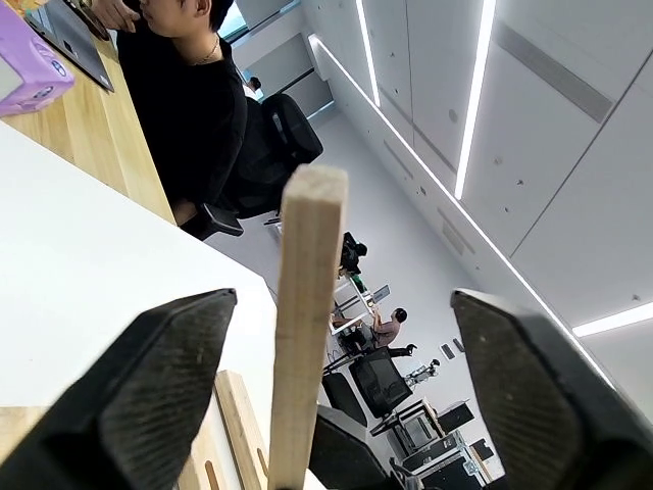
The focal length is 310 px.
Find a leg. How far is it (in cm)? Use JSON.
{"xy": [306, 306], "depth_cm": 7.1}
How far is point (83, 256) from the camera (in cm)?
31.2
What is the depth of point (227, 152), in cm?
92.4
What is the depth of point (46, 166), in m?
0.332
